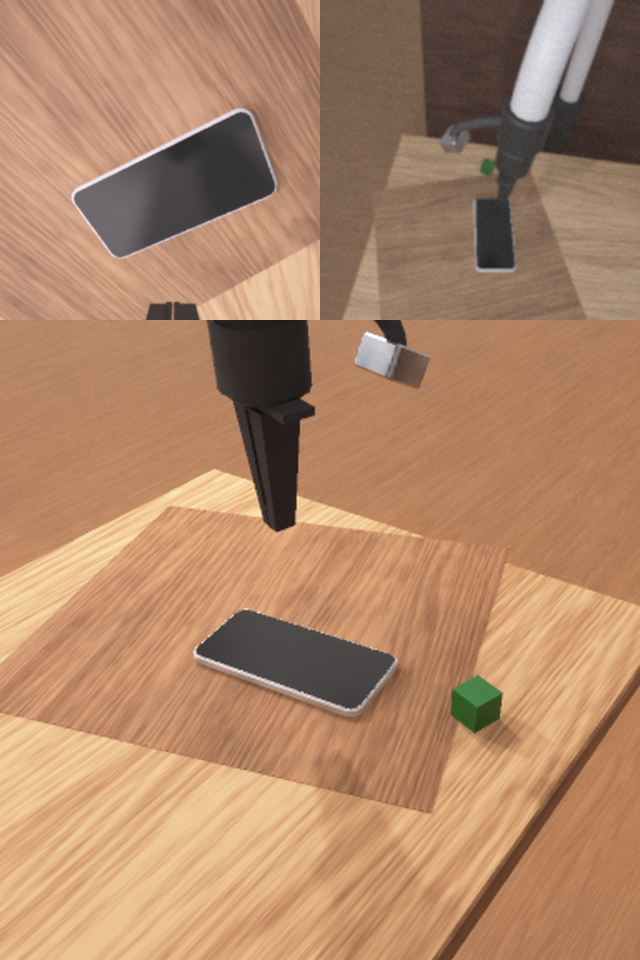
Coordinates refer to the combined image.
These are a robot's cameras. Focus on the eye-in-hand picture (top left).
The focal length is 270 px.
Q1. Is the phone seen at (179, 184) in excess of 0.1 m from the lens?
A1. yes

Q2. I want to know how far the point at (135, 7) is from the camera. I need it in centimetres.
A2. about 19.5 cm

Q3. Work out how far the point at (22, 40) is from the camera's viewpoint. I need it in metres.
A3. about 0.206 m

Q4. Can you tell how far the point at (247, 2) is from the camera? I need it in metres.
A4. about 0.189 m

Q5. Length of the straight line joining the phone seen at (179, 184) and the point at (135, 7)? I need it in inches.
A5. about 4.8 in

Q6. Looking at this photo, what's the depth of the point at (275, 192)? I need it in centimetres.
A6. about 22.0 cm

